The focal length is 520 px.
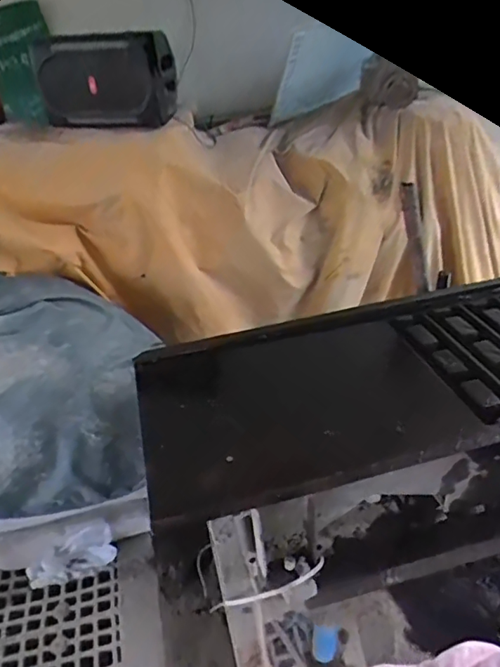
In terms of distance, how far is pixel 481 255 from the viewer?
6.251ft

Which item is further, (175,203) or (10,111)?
(10,111)

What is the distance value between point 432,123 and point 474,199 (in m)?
0.255

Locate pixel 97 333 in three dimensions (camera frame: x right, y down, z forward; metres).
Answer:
(-0.410, 0.001, 1.390)

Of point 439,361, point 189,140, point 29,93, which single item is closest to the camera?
point 439,361

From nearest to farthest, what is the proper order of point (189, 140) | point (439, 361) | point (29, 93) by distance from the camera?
point (439, 361), point (189, 140), point (29, 93)

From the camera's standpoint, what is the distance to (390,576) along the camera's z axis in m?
0.987

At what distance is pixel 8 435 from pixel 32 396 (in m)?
0.107

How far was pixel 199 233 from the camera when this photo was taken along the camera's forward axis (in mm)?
1622

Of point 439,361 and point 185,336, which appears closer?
point 439,361

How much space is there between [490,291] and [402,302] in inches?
10.00

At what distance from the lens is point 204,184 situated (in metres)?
1.529

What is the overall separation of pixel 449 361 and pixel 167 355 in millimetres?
644

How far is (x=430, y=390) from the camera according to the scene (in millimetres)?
1117

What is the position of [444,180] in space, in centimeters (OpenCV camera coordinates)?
(60.8, -47.7, 160.9)

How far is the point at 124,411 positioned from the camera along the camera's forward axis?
1267 millimetres

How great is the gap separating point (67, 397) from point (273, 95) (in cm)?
122.3

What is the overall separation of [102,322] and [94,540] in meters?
0.681

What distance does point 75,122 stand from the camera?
1565 millimetres

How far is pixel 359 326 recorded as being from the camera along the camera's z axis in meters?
1.248

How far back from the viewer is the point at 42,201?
4.753ft

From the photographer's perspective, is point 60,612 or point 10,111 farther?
point 10,111

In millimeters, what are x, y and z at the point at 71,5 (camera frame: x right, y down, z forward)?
(-581, -1068, 1681)
